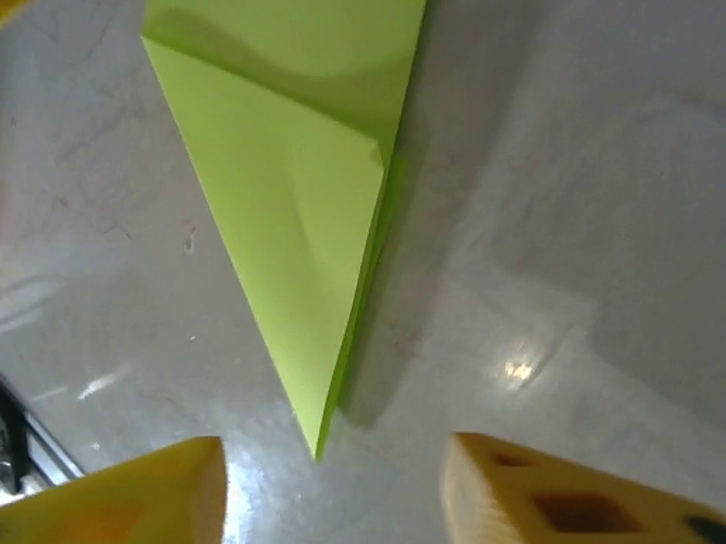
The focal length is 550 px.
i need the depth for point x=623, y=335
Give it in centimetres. 10.5 cm
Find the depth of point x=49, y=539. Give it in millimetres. 63 mm
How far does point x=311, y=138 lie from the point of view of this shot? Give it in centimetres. 13.6 cm
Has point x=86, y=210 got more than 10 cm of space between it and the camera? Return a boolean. true
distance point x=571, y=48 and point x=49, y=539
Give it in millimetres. 108 mm
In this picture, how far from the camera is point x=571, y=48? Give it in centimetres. 9.8 cm
